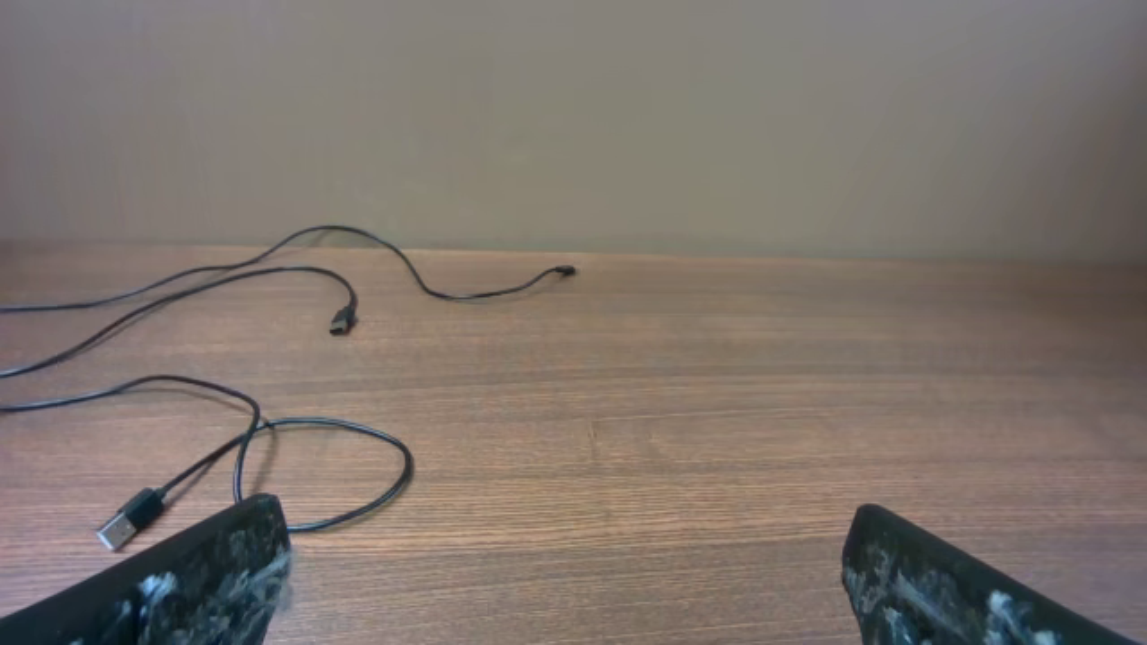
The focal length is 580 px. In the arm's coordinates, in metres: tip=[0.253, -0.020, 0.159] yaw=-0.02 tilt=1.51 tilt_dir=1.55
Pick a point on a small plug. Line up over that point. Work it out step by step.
Small plug: at (133, 518)
Going straight down, the gripper lands: below the image
Offset right in the image ≈ -0.209 m
Offset up in the image ≈ 0.134 m
Image right, in the arm's axes = (cos(yaw), sin(yaw)) = (cos(-0.02), sin(-0.02)) = (1.000, -0.020)
Image up, in the arm's axes = (-sin(yaw), cos(yaw)) = (0.020, 1.000)
Move = offset right · image right + offset up · image up = -0.209 · (1.000, -0.020) + 0.134 · (0.020, 1.000) = (-0.206, 0.138) m
Goal = tip + move = (0.253, -0.020) + (-0.206, 0.138) = (0.047, 0.118) m
Length of the move = √((-0.206)² + 0.138²) = 0.248 m
Already lined up (within 0.02 m)? 0.248 ≥ 0.02, so no
